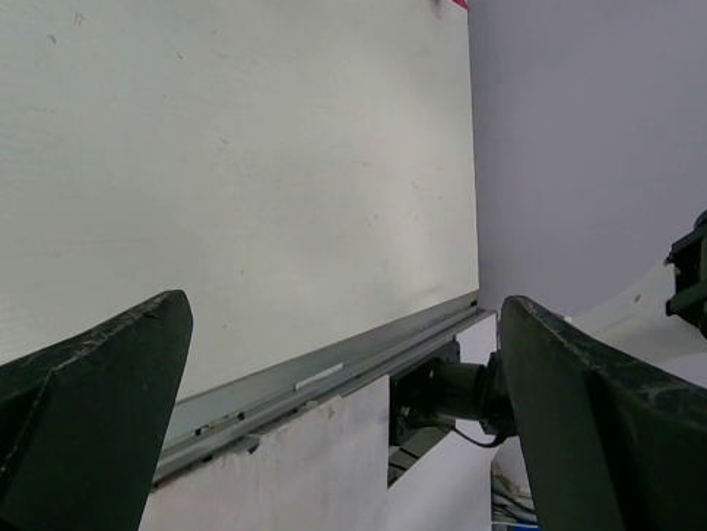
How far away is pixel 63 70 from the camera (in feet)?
0.879

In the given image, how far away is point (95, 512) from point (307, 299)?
351 millimetres

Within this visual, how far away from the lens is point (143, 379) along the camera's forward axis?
0.122 meters

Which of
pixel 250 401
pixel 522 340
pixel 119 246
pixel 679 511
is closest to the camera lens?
pixel 679 511

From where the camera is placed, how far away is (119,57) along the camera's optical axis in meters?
0.295

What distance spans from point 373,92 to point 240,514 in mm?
383

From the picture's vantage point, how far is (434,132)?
2.276ft

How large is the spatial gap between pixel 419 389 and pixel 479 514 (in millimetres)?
347

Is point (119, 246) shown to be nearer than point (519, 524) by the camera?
Yes

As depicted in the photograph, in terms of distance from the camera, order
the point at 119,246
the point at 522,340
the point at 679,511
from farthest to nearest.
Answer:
the point at 119,246
the point at 522,340
the point at 679,511

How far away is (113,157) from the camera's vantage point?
293 mm

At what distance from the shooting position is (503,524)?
0.931 metres

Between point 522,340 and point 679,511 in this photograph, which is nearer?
point 679,511

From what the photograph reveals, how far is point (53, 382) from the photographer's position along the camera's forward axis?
0.089 m

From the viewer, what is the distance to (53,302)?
26.6 centimetres

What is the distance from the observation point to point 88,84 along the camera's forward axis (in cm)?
27.9

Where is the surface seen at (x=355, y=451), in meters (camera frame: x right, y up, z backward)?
(0.002, -0.163, -0.512)

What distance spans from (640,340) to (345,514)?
0.925 feet

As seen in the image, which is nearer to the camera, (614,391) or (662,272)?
(614,391)

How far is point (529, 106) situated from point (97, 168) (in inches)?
28.06

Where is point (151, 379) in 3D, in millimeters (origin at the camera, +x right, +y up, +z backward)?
(-44, -25, -126)

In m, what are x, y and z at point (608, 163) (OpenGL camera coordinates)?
(0.364, 0.146, -0.805)
